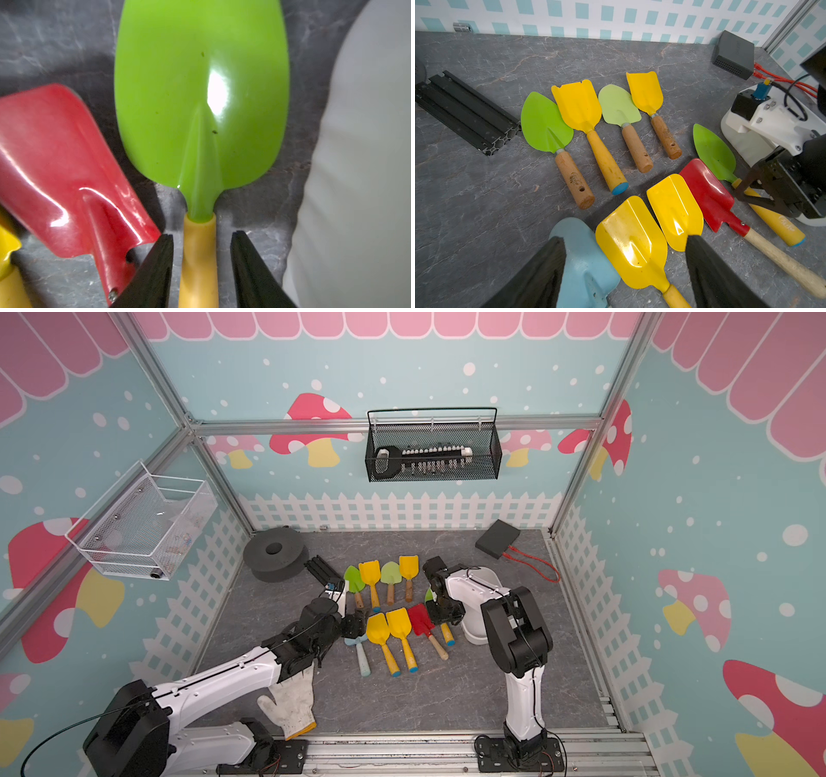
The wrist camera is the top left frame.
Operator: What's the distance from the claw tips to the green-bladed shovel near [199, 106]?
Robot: 7.1cm
